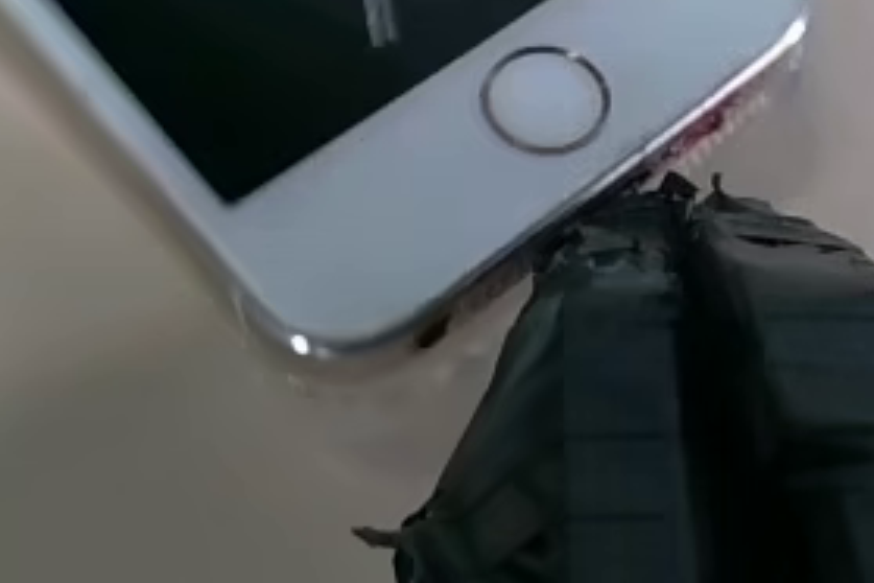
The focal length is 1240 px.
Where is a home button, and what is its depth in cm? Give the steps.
Pixel: (546, 101)
Endpoints: (480, 100), (609, 100)
Size in pixels = 609 - 480 = 129 px
True size: about 1.1 cm
Depth = focal length * true size / size in pixels = 1240 * 1.1 / 129 = 10.6 cm
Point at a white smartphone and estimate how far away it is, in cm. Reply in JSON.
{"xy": [415, 51], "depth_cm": 10.6}
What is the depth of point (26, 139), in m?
0.11
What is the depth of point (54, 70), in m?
0.10
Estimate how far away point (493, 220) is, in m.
0.10
